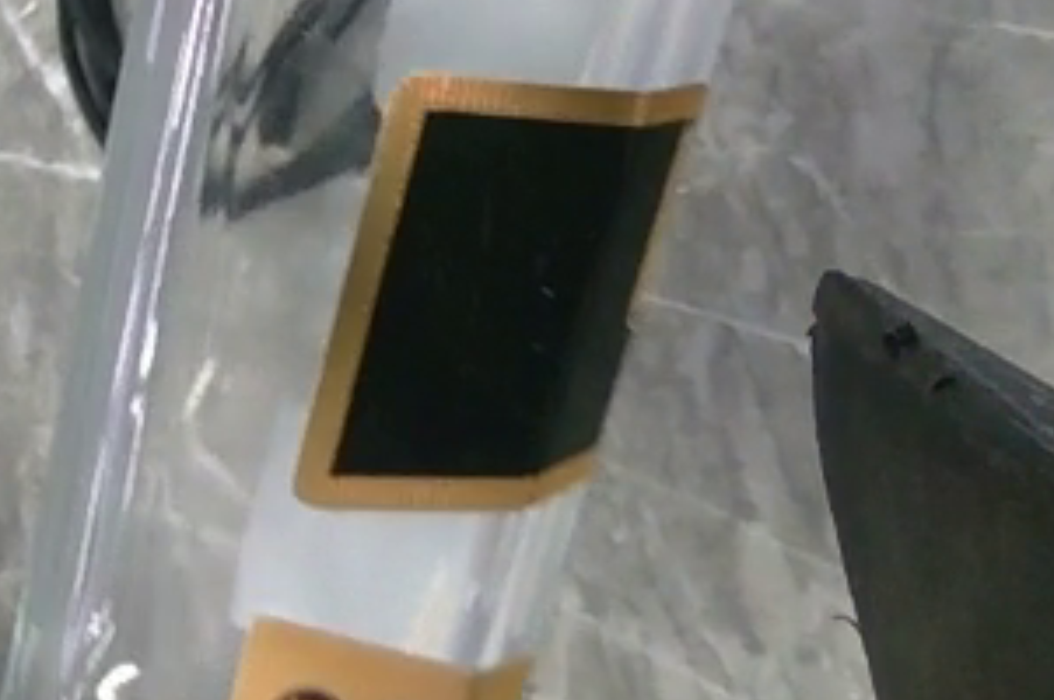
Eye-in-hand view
### how long the black label at (527, 169) is? Measure in cm.
About 4.9 centimeters, I think.

### will need to grip the black label at (527, 169), how wide is it
Measure in cm.
About 3.1 centimeters across.

### Please report the distance between the lens and the black label at (527, 169). Measure in cm.
16.3 centimeters or so.

